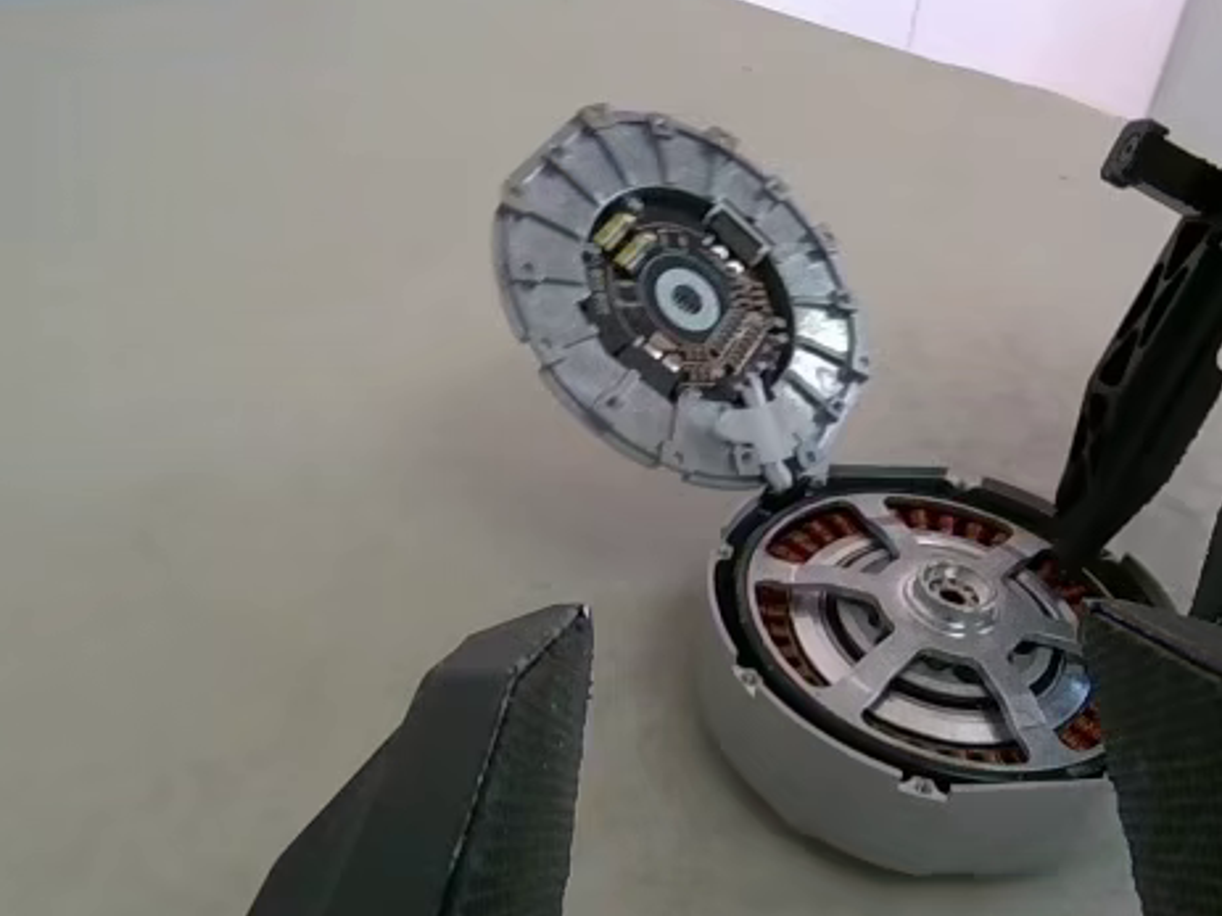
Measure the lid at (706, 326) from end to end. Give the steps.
Physical size ~ 9.0 cm
Endpoints: (534, 154), (831, 451)
Size in pixels = sqrt((831 - 534)**2 + (451 - 154)**2) = 420 px
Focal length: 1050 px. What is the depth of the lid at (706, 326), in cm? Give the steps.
Distance from the camera = focal length * physical size / size in pixels = 1050 * 9.0 / 420 = 22.5 cm
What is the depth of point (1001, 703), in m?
0.194
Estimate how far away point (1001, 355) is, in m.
0.374
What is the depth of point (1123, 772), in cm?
9.5
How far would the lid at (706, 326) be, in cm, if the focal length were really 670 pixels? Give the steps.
Distance from the camera = focal length * physical size / size in pixels = 670 * 9.0 / 420 = 14.4 cm
